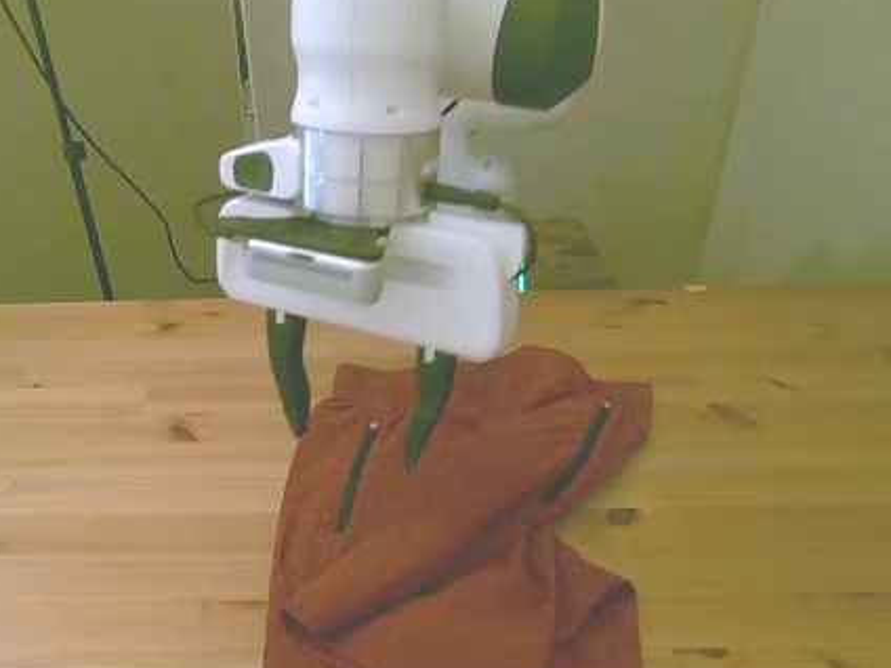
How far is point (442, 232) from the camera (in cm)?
47.6
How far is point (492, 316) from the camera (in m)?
0.482
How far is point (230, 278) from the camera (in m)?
0.558
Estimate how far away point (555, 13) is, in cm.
47.6
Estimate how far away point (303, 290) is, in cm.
53.6
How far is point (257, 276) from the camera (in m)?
0.548
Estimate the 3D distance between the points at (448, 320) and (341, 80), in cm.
15.0
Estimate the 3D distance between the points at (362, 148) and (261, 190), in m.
0.079
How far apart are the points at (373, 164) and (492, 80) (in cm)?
11.6
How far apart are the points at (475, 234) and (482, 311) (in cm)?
4.6
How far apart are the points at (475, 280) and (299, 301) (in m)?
0.125
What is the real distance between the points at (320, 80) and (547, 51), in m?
0.139
